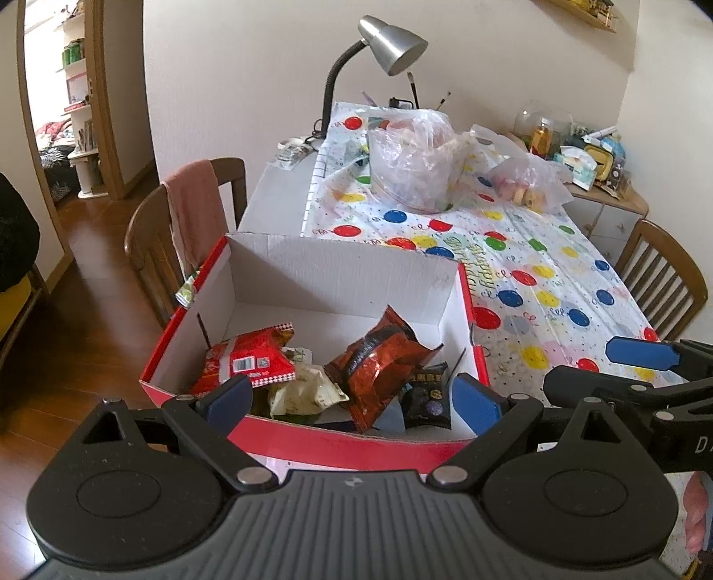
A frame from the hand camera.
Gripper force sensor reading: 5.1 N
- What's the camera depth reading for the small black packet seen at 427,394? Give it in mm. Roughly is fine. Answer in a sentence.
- That's 331 mm.
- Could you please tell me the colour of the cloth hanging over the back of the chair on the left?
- The cloth is pink.
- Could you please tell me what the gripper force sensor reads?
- The gripper force sensor reads 5.1 N.
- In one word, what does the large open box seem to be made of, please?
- Cardboard
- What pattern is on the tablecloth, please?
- Multicoloured dots
